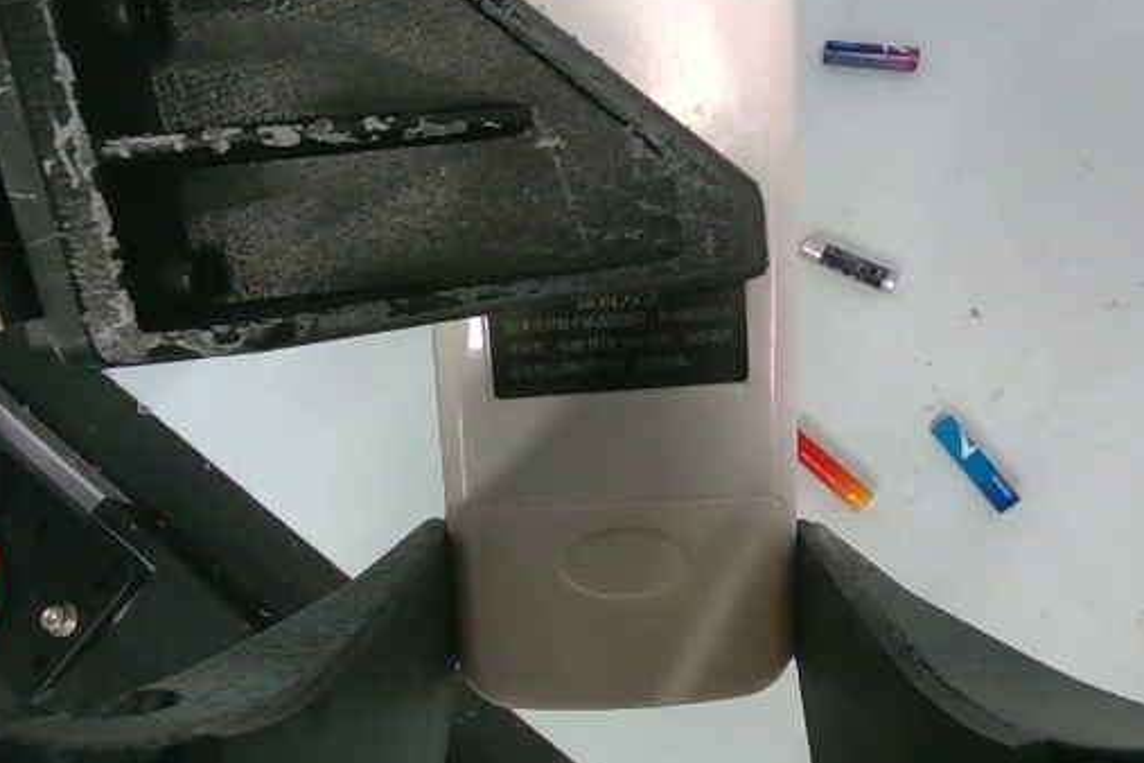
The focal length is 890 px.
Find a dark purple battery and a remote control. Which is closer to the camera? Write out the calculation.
Dark purple battery: pixel (872, 55), depth ≈ 39.9 cm
Remote control: pixel (619, 463), depth ≈ 12.8 cm
Compare the depths: 12.8 < 39.9
Closer: remote control
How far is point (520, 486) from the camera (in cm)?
12.9
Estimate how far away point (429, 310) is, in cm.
11.2
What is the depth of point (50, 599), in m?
0.376
